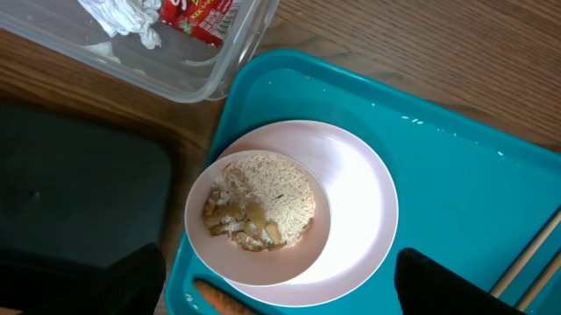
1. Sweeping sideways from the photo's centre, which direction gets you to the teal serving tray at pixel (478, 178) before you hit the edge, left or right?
Right.
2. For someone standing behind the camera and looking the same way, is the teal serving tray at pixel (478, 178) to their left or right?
Right.
